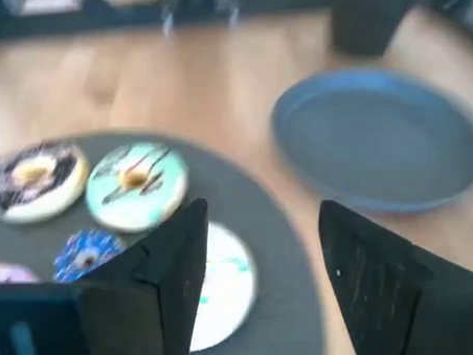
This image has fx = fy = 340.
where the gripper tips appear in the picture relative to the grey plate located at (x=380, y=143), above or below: below
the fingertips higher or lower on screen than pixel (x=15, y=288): higher
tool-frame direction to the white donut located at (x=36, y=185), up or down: down
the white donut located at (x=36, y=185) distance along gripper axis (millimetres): 158
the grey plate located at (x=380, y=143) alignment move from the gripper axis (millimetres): right by 131 / down by 39
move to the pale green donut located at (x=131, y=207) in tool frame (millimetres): left by 89 / down by 64 / forward by 135
